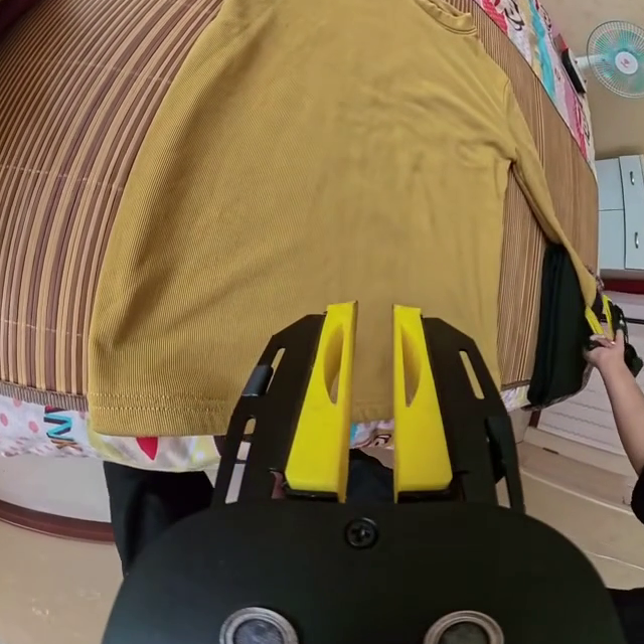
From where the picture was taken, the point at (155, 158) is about 17.6 centimetres away.
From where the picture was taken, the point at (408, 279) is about 31.9 centimetres away.
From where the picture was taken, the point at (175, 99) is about 17.1 centimetres away.
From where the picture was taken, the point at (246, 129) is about 20.8 centimetres away.
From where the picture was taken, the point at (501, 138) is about 37.8 centimetres away.
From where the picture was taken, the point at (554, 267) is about 53.6 centimetres away.
